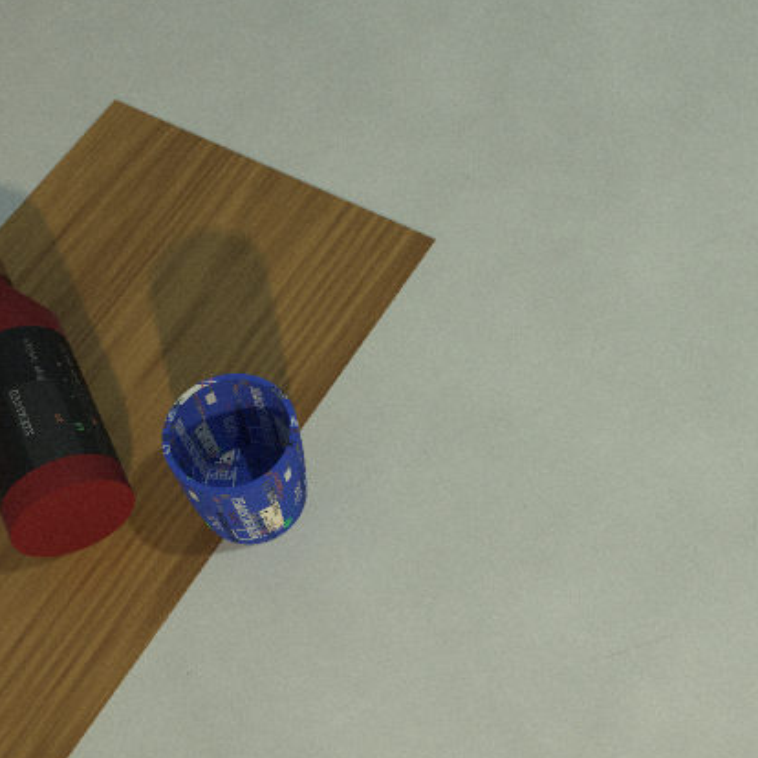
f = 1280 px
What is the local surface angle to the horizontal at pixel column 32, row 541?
90 deg
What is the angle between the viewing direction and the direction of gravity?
31 deg
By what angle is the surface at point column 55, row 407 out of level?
29 deg
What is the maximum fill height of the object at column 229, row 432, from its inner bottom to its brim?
5.6 cm
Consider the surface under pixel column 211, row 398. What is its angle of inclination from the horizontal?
88 deg
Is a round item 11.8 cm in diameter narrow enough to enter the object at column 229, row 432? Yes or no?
no
